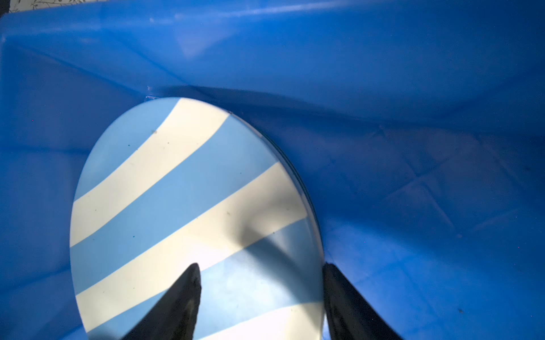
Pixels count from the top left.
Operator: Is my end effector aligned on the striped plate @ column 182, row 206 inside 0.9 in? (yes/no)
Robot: no
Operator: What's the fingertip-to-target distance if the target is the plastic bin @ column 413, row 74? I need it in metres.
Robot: 0.101 m
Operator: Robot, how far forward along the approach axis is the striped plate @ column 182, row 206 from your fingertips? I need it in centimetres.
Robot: 4.1 cm
